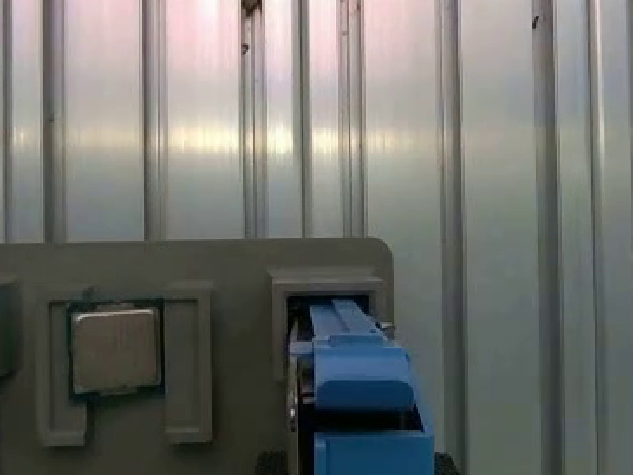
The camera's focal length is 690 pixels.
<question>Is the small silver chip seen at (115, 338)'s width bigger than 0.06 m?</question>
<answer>no</answer>
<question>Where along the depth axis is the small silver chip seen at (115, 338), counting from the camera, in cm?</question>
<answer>25.7</answer>
